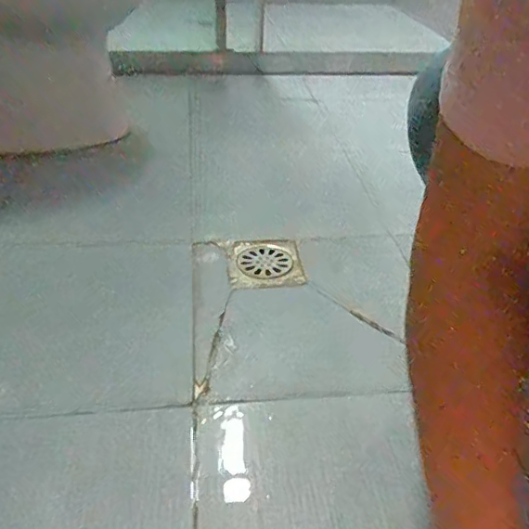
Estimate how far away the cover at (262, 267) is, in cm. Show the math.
Opposite edges: (228, 266), (301, 264)
Actual size ~ 10.4 cm
Apparent size = sqrt((301 - 228)**2 + (266 - 264)**2) = 73 px
Focal length ~ 530 px
Distance from the camera = focal length * actual size / apparent size = 530 * 10.4 / 73 = 75.5 cm
